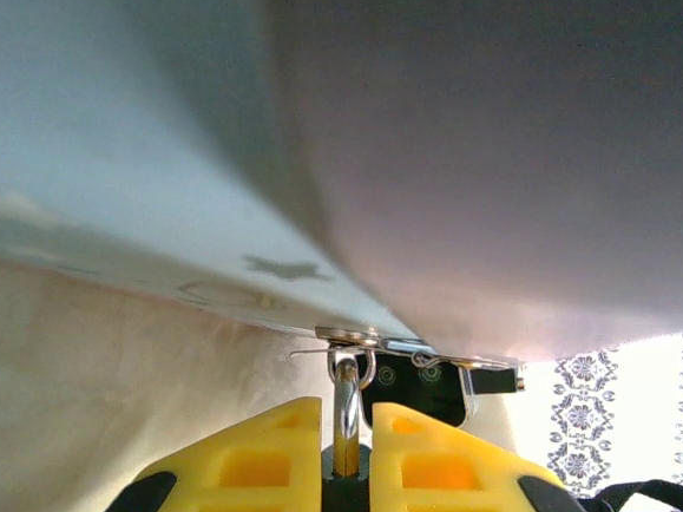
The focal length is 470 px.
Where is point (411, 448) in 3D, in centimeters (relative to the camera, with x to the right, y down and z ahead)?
(1.1, 2.9, 7.1)

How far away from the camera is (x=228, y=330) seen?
0.130m

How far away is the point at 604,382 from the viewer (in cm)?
55.5

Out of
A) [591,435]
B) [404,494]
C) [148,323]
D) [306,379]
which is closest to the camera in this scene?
[404,494]

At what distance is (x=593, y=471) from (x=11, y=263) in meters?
0.655

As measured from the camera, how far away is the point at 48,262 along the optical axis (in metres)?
0.070

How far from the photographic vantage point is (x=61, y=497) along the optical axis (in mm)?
80

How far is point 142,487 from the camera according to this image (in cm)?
6.0

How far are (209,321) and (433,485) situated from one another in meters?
0.072

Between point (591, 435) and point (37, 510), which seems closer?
point (37, 510)

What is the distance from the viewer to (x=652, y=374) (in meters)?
0.540

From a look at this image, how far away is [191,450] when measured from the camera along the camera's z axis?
2.74 inches

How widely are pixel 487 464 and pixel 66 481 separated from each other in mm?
71

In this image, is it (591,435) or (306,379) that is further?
(591,435)

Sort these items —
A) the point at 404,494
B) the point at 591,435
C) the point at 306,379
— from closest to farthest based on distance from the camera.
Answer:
the point at 404,494 < the point at 306,379 < the point at 591,435

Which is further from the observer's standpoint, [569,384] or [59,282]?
[569,384]

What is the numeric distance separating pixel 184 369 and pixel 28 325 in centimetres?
4.5

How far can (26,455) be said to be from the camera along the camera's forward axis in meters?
0.072

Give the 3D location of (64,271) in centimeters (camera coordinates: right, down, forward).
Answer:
(-4.5, 0.3, 7.4)

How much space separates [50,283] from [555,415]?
61.5 cm

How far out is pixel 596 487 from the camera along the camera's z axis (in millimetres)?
552

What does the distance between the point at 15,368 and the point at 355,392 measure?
5.5cm

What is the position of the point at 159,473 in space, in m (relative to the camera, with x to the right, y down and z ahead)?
(-0.025, 0.030, 0.063)
